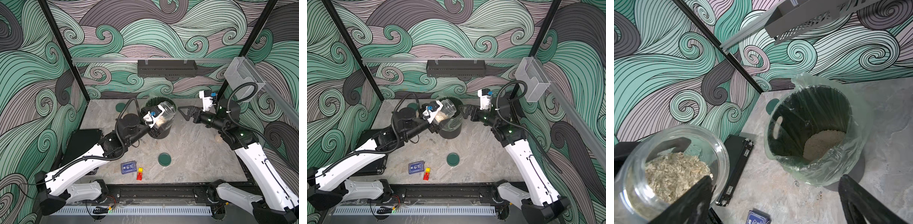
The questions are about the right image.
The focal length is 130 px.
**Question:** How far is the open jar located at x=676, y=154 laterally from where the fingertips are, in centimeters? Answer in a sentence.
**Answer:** To be in line with the open jar located at x=676, y=154, the fingertips should slide 11.9 cm to the left.

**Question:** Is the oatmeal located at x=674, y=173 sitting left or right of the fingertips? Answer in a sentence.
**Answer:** Aligning the TCP with the oatmeal located at x=674, y=173 requires a shift to the left.

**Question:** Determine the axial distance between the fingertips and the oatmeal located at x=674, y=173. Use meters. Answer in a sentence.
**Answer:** Along the gripper's pointing direction, the oatmeal located at x=674, y=173 lies ahead of the fingertips by 0.034 m.

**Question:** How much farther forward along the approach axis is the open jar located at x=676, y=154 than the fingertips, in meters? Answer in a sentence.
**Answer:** Moving straight along its axis, the tool tip reaches the level of the open jar located at x=676, y=154 after 0.053 m.

